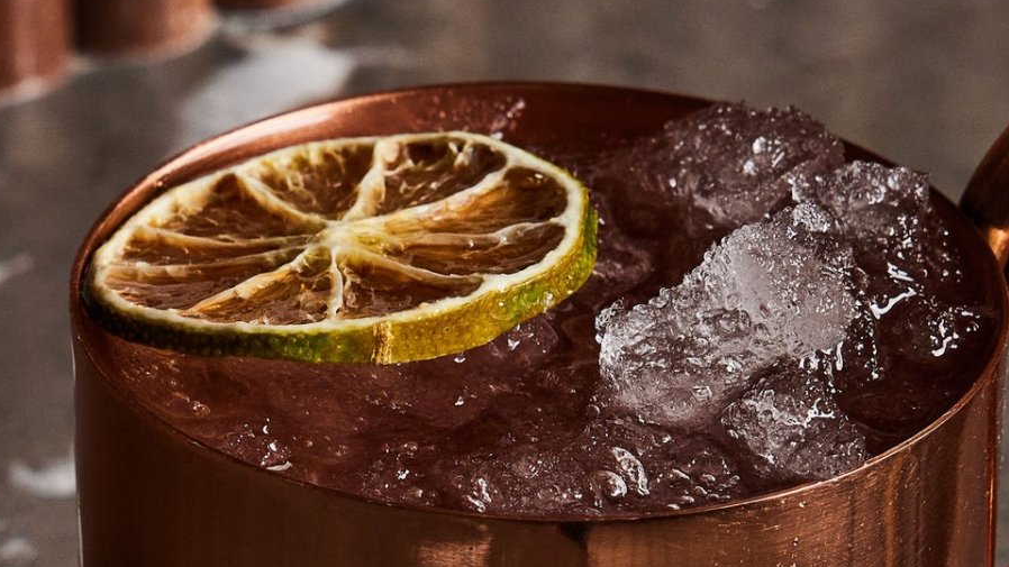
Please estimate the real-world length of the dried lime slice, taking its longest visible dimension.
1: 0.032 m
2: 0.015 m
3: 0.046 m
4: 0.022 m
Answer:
3
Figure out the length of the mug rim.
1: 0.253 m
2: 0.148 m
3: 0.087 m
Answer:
3
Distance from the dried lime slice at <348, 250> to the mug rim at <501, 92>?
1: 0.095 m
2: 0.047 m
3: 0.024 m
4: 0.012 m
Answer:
2
